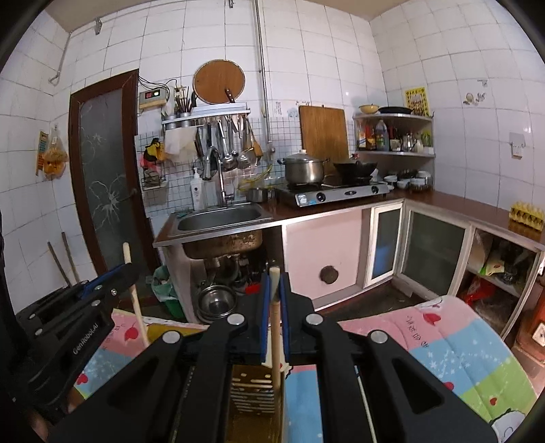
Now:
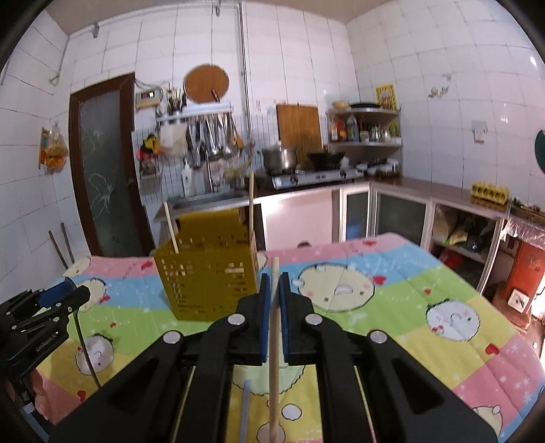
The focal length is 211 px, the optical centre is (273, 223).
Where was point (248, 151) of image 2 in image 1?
[266, 159]
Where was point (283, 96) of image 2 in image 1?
[306, 97]
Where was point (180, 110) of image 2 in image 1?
[188, 111]
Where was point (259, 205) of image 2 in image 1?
[279, 227]
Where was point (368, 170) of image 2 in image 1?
[398, 183]
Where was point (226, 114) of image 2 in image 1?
[241, 116]
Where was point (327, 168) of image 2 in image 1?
[357, 183]
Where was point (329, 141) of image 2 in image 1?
[357, 148]
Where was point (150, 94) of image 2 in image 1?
[155, 94]
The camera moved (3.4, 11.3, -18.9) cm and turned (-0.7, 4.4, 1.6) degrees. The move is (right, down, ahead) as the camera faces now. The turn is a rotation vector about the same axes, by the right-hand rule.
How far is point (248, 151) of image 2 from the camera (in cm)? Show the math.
In image 1: (266, 159)
Lens distortion: small
Corrected for the turn = (266, 159) rotated by (0.7, -4.4, -1.6) degrees = (248, 156)
Parallax in y = 156 - 151 = 5 px, too small to triangulate
Depth by eye ≈ 159.4 cm
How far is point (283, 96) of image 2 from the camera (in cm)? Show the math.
In image 1: (306, 97)
Lens distortion: too large to triangulate
Depth by eye ≈ 162.1 cm
